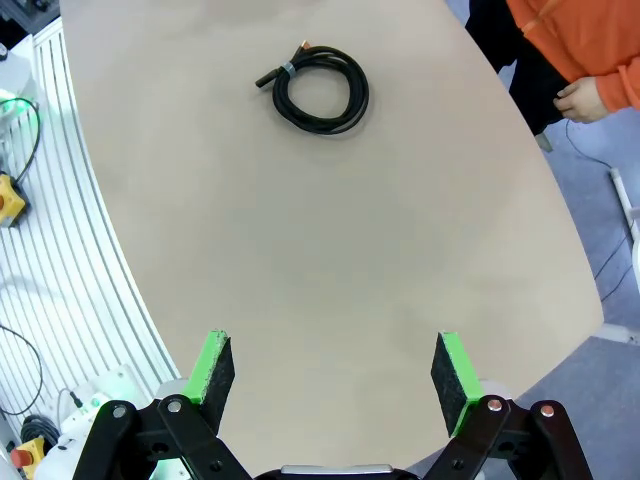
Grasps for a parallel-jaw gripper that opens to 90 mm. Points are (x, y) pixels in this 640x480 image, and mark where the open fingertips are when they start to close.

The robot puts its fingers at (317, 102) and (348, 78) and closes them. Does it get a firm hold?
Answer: No

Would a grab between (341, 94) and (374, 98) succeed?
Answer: Yes

